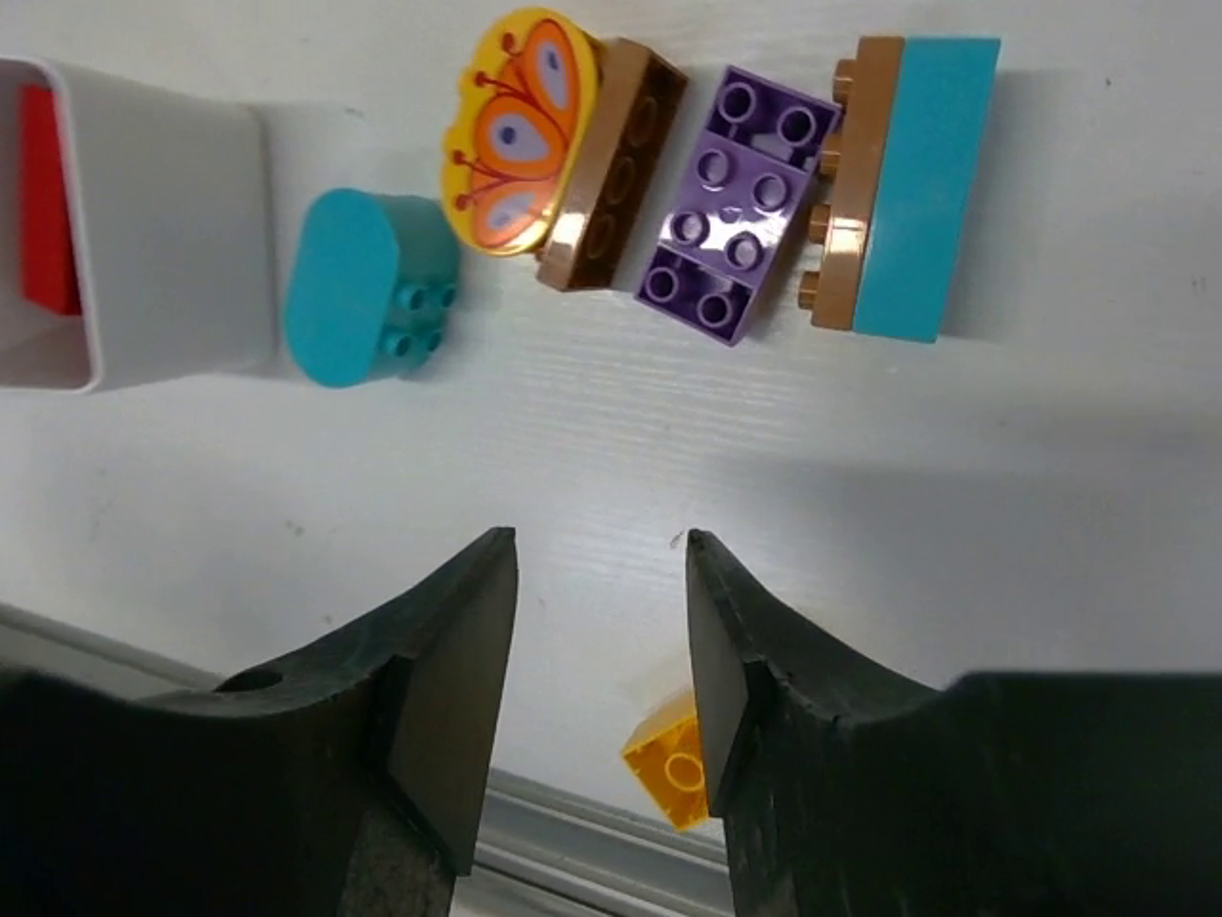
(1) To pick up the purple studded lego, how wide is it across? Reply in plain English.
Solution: I'd put it at 3.0 cm.
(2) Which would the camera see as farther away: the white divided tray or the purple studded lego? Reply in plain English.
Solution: The white divided tray is deeper.
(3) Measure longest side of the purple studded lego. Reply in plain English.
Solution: It comes to about 6.2 cm.
